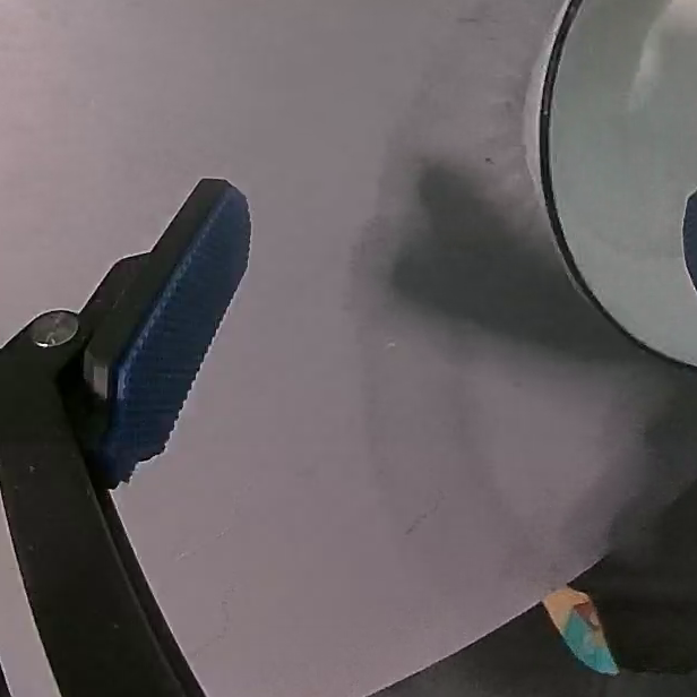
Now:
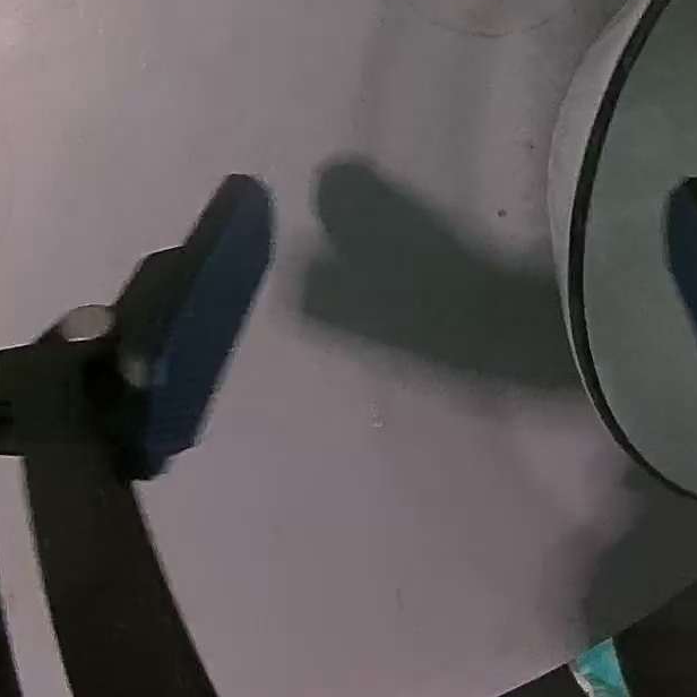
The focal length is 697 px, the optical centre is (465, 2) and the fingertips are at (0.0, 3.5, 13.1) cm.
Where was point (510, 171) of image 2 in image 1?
[496, 126]
